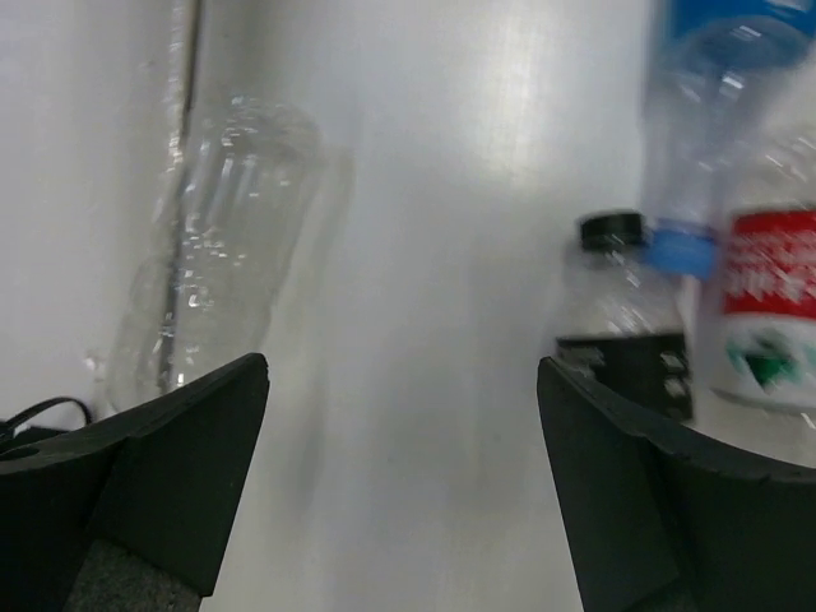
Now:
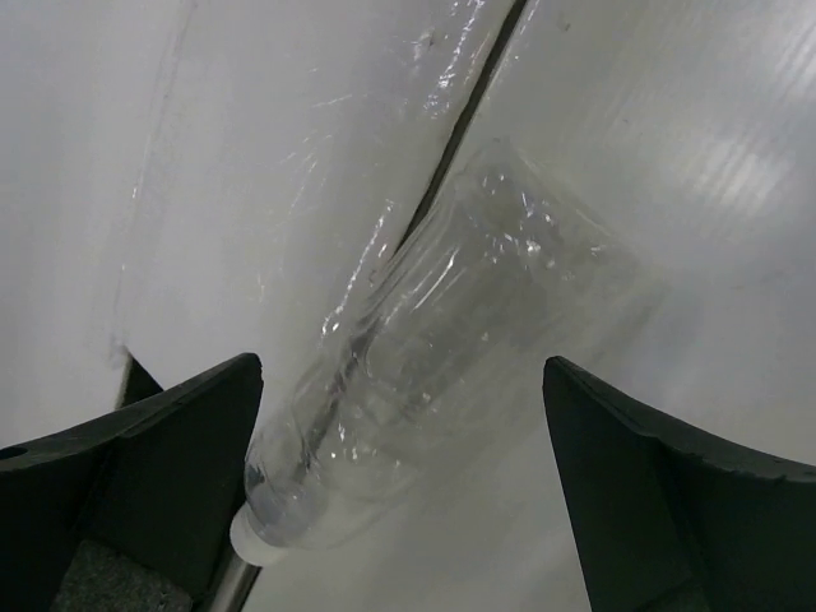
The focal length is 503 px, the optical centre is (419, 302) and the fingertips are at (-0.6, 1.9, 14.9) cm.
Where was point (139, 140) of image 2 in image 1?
out of view
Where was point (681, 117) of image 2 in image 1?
[303, 41]
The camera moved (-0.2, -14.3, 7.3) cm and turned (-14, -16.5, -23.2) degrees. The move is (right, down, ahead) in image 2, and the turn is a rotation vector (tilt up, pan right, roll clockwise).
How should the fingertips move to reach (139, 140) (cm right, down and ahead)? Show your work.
Same point in image 1: out of view, so can't triangulate
Depth by eye ≈ 26.6 cm
Right of the camera ≈ -15.0 cm
Down from the camera ≈ -8.7 cm
From the fingertips = (right, down, depth) − fingertips = (-15.0, -8.7, 26.6) − (-0.6, 1.9, 14.9) = (-14.4, -10.6, 11.7) cm
Between the fingers? no
